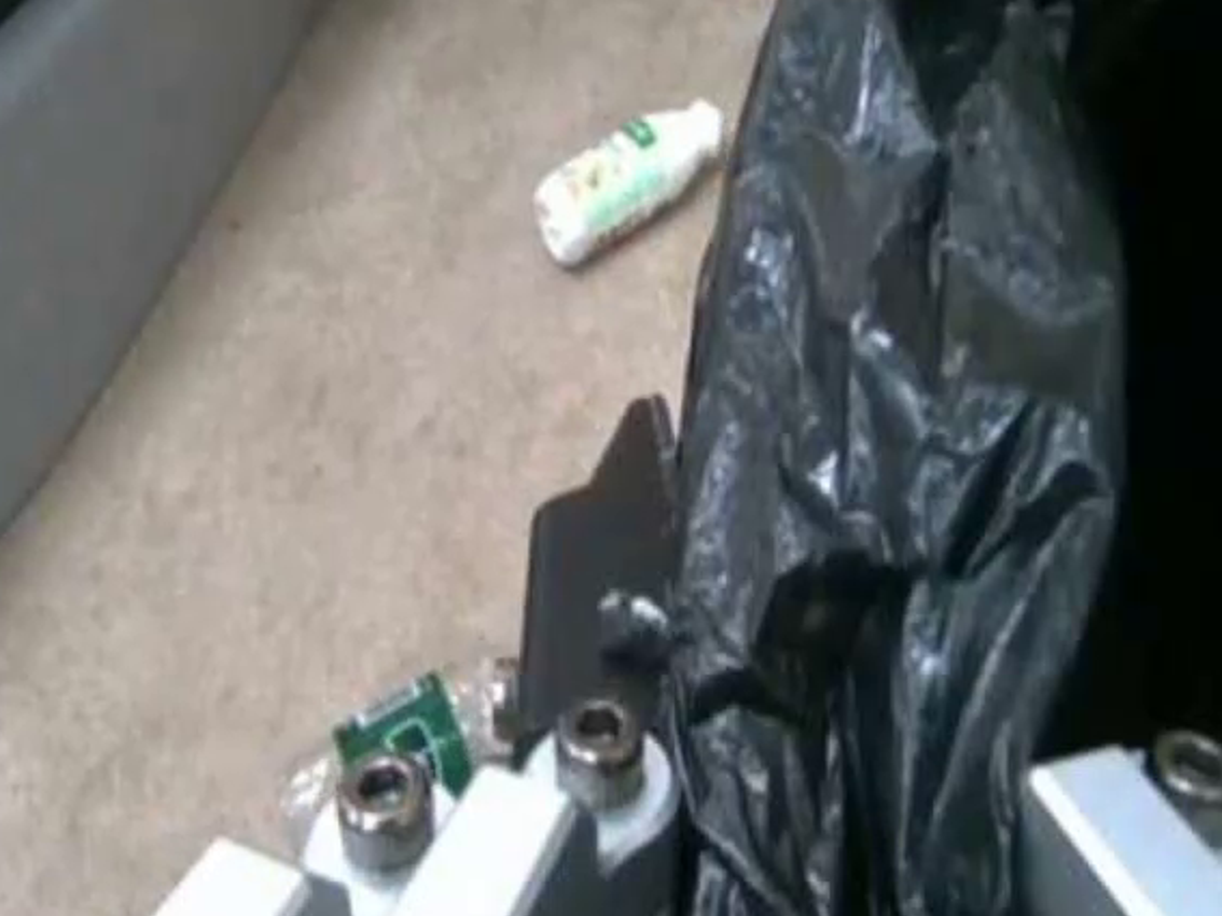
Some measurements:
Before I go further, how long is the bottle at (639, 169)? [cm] 14.1 centimeters
